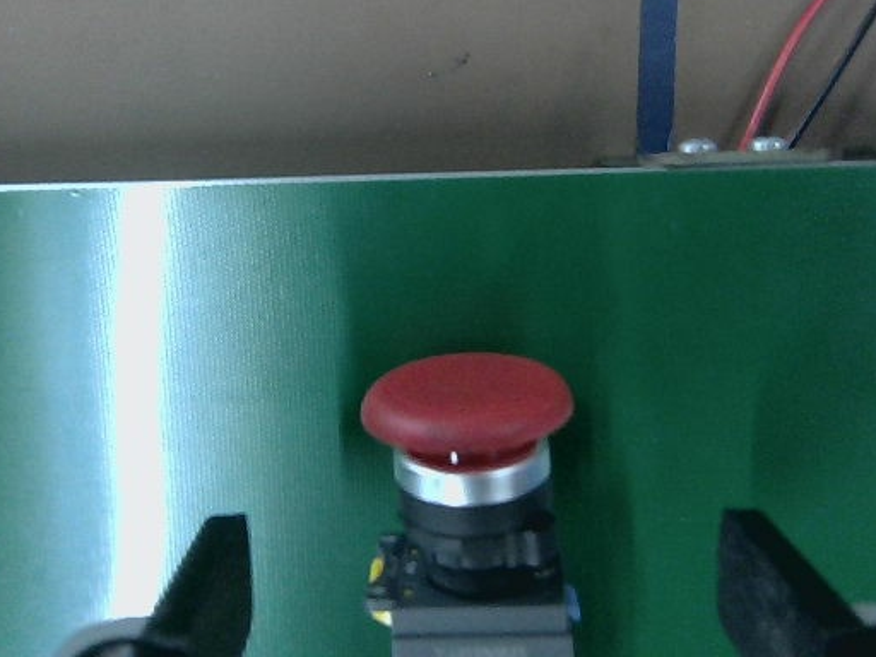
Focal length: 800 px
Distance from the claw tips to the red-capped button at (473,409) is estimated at 2.9 cm.
